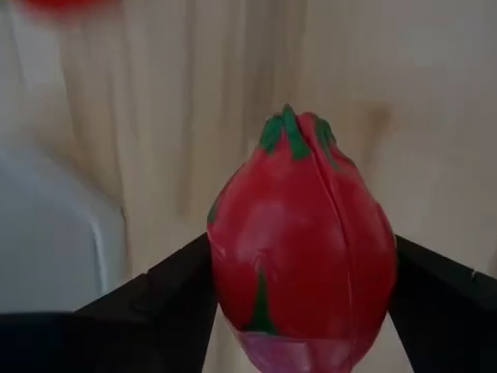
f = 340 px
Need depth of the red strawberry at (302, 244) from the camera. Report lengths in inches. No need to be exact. The red strawberry at (302, 244) sits about 3 inches away.
